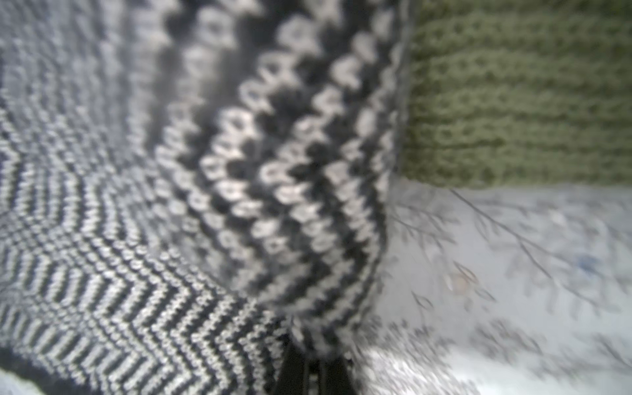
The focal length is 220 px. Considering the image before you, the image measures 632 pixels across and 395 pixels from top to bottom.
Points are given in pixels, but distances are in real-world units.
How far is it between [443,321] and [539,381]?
3.9 centimetres

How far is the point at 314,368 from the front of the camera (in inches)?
2.91

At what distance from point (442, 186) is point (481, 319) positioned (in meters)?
0.051

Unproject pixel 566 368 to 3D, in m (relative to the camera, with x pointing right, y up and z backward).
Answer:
(0.093, -0.058, -0.081)

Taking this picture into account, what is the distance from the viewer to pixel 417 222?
82mm

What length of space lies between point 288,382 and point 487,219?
0.080 m

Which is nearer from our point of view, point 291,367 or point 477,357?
point 291,367

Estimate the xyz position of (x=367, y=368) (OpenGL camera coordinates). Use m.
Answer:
(0.025, -0.073, -0.101)

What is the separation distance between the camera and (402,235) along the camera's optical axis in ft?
0.277

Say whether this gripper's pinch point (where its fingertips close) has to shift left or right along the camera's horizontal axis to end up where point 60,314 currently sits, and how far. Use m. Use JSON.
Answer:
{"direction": "left", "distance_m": 0.099}

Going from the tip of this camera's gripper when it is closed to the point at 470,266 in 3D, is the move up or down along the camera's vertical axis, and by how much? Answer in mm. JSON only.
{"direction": "up", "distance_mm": 27}

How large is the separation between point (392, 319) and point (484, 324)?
33mm

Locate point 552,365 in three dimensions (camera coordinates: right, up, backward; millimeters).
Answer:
(89, -58, -81)

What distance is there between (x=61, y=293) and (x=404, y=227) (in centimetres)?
13.3

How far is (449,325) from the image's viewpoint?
88 mm

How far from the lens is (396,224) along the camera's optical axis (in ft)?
0.276

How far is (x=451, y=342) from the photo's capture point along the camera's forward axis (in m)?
0.089

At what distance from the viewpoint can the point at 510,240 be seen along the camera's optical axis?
0.250 ft

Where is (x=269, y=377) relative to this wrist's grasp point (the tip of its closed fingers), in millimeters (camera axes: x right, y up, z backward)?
(-21, -28, -9)

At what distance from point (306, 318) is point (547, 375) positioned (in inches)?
3.69

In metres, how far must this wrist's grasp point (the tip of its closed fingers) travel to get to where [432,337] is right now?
0.048

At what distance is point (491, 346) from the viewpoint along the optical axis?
0.085 meters

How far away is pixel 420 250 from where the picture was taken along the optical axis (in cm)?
8.4
